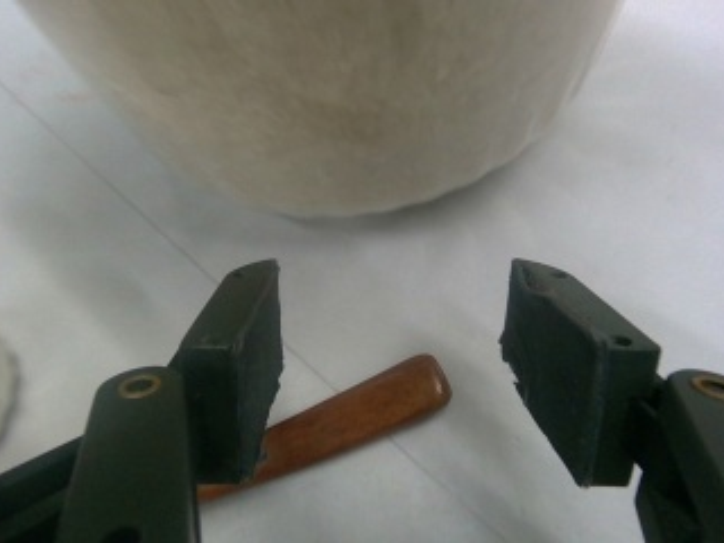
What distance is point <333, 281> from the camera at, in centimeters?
15.8

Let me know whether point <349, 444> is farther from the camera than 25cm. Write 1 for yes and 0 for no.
0

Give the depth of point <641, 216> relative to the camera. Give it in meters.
0.154

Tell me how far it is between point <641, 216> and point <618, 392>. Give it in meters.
0.102

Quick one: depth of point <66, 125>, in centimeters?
21.4

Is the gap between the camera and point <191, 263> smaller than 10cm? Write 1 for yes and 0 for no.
0

